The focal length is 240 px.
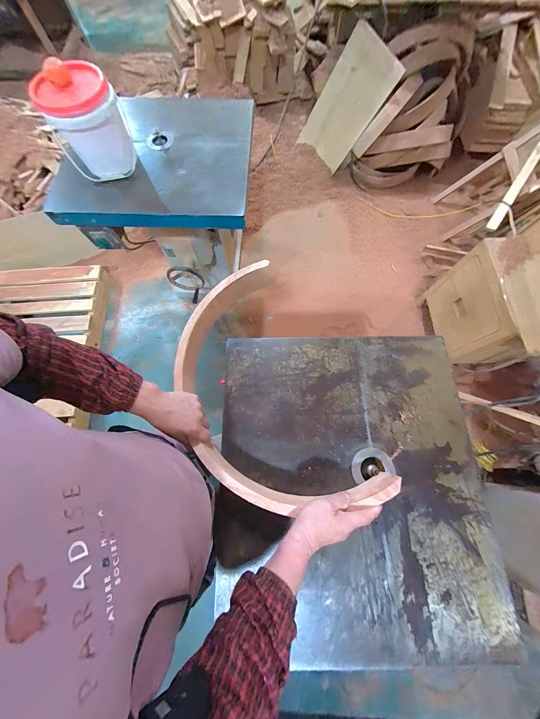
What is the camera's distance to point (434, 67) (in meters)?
1.475

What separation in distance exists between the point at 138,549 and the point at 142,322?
1492 millimetres

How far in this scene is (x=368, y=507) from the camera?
0.422 metres

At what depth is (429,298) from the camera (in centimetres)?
138.3

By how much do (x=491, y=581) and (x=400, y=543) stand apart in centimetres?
17.3

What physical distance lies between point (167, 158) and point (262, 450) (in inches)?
39.29

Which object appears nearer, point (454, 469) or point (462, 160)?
point (454, 469)

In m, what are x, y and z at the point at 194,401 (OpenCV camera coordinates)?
(-0.147, 0.081, 0.464)

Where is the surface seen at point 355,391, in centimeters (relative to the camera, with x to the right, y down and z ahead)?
(20.9, 7.7, 57.8)

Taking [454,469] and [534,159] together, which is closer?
[454,469]

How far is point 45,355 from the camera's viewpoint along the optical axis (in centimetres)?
33.2

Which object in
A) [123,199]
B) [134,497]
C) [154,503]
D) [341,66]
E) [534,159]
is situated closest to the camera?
[134,497]

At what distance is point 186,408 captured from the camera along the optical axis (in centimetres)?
44.5

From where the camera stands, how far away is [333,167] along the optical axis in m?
1.812

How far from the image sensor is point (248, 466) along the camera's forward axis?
0.527 metres

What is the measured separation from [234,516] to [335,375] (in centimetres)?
38.6

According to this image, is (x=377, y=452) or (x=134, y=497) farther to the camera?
(x=377, y=452)

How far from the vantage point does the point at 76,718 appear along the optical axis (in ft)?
0.432

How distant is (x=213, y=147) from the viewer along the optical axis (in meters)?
0.888

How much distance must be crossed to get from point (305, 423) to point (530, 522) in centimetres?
107.7

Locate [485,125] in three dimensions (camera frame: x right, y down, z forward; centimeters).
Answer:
(149.1, -162.2, 164.3)

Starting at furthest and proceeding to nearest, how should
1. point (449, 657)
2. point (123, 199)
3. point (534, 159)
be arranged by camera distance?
1. point (534, 159)
2. point (123, 199)
3. point (449, 657)

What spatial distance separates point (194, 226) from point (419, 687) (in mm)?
2149
